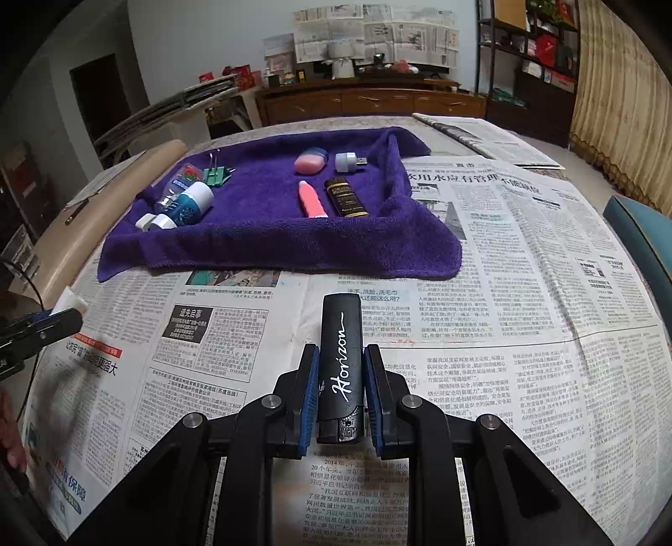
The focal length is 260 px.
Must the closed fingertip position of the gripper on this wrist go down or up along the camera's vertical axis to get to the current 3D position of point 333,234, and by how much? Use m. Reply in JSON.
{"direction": "up", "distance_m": 0.070}

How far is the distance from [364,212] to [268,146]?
0.696 ft

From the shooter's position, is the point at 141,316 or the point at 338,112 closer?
the point at 141,316

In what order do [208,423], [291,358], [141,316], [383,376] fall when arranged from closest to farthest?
[208,423] < [383,376] < [291,358] < [141,316]

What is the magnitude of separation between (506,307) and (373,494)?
0.14 meters

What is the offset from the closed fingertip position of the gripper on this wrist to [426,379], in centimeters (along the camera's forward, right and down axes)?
(0.2, 4.6, 1.5)

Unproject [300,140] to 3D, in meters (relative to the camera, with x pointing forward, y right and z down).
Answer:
(0.305, -0.053, -0.197)

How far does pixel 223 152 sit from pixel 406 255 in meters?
0.33

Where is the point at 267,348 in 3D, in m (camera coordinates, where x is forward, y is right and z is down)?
(0.153, -0.045, 0.038)

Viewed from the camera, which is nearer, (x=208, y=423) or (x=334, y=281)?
(x=208, y=423)

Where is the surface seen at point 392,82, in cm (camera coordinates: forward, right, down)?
(146.1, 38.9, -153.3)

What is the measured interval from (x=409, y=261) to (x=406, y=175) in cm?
9.3

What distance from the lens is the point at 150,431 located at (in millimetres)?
117

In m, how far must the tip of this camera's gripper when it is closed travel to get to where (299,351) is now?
0.03

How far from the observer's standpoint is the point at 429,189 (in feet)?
0.82

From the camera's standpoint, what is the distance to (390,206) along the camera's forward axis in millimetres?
168

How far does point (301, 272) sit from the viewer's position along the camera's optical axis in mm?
189

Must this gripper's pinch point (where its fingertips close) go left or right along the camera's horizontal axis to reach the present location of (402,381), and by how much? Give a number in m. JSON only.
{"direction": "right", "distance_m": 0.022}

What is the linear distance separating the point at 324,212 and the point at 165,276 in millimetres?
162

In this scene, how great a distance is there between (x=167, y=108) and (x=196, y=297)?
1.39m

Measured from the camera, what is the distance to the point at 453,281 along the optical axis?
172mm

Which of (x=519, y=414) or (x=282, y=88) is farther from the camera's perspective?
(x=282, y=88)

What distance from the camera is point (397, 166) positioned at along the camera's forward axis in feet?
0.70

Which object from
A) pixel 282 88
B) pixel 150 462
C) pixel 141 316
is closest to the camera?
pixel 150 462

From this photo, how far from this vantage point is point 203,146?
0.49 meters

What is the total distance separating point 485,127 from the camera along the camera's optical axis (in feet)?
1.36

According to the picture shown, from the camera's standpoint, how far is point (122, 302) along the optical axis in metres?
0.19
